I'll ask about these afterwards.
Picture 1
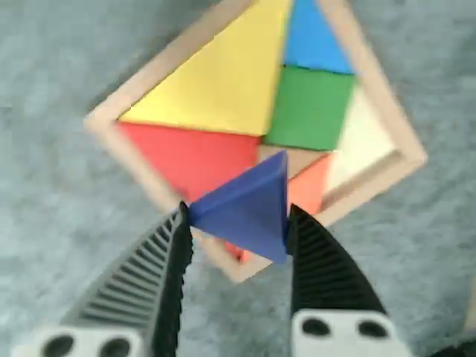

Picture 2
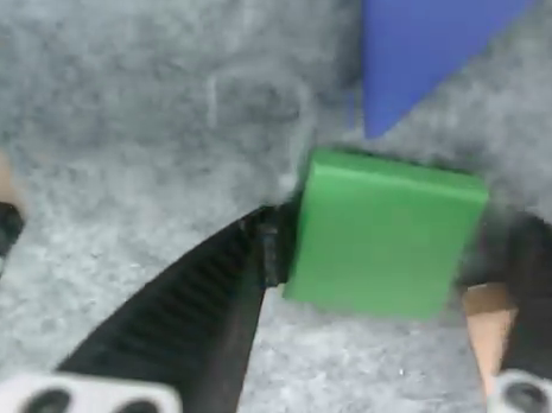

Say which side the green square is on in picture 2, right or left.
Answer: Right.
